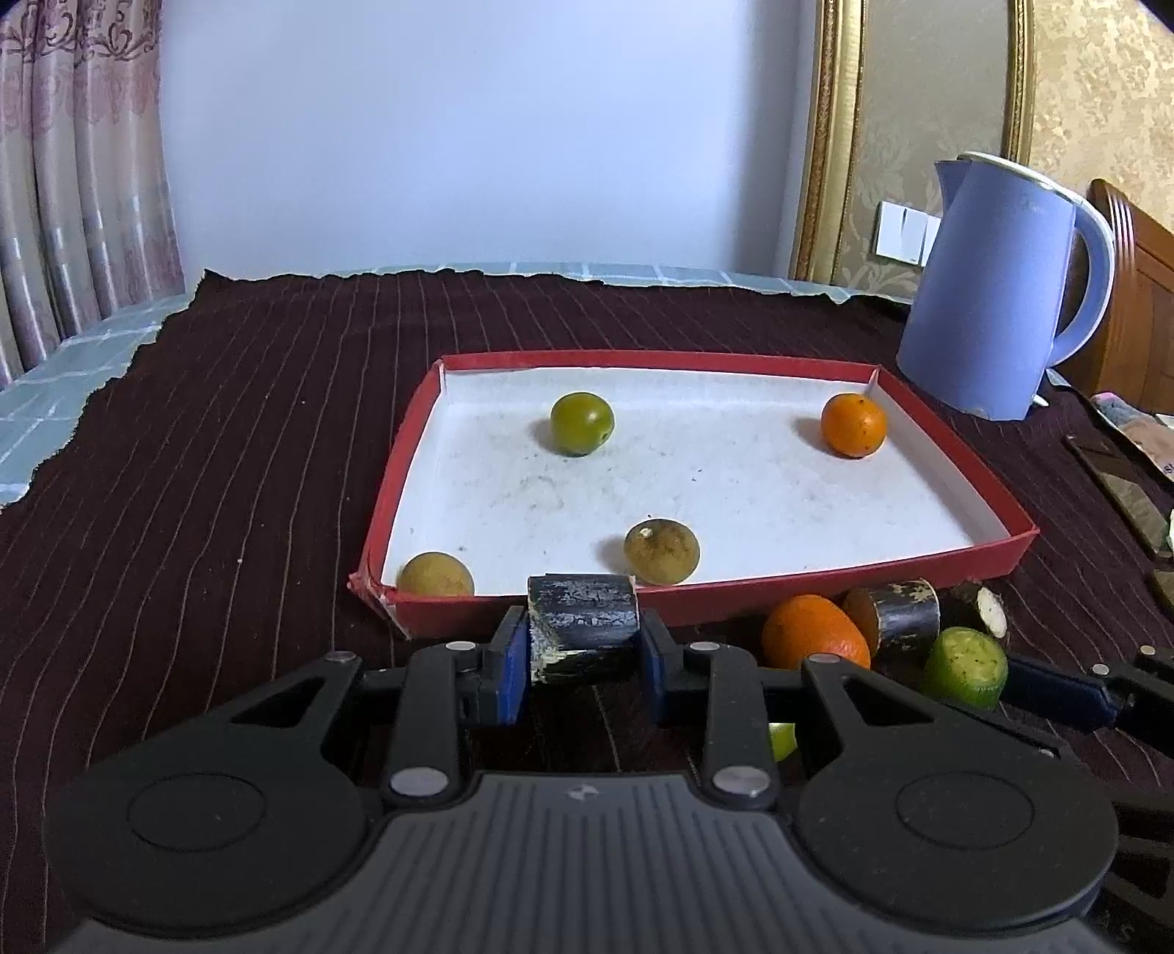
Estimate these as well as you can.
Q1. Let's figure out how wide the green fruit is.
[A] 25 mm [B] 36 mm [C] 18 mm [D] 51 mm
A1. [B] 36 mm

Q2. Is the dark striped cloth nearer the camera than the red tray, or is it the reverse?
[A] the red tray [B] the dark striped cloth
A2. [A] the red tray

